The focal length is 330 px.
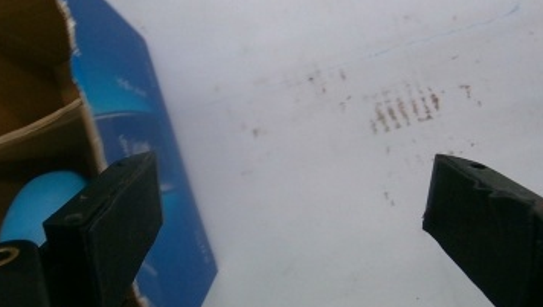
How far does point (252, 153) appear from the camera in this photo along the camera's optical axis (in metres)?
0.331

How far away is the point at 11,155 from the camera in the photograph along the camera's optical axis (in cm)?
21.0

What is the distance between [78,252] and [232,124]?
0.270 metres

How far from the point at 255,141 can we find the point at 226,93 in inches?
2.18

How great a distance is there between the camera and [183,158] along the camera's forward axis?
12.99 inches

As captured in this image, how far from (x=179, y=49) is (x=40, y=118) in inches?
5.51

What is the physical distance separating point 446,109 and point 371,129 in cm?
7.7

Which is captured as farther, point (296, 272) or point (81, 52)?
point (296, 272)

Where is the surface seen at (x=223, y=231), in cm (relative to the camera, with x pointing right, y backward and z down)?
(-4.8, -33.2, 7.8)

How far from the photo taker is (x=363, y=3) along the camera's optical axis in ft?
1.082

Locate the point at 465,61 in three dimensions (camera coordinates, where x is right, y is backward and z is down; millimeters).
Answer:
(193, -333, -91)

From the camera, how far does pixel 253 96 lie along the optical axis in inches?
12.97

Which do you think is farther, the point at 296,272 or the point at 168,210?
the point at 296,272

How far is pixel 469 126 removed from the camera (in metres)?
0.334

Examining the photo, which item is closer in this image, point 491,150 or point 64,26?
point 64,26

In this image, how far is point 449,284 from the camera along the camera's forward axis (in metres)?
0.338

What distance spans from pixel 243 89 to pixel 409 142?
6.84 inches

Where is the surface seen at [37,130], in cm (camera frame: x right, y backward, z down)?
(-12.9, -17.7, -1.3)

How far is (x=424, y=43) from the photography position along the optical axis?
1.088 ft

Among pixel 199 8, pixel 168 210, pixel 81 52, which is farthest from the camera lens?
pixel 199 8

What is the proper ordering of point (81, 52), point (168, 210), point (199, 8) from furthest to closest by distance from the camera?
point (199, 8)
point (168, 210)
point (81, 52)

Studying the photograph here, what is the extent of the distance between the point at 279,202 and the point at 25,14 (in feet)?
0.853

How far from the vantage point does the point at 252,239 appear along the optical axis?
333 millimetres
